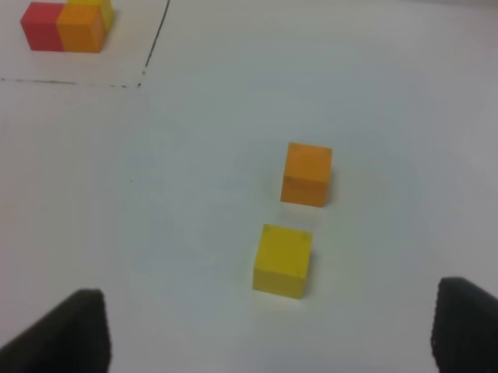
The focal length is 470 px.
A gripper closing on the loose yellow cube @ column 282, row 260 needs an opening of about 4.0 centimetres.
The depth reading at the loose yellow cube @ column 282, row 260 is 36.3 centimetres.
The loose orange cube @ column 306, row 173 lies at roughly 41.6 centimetres from the camera.
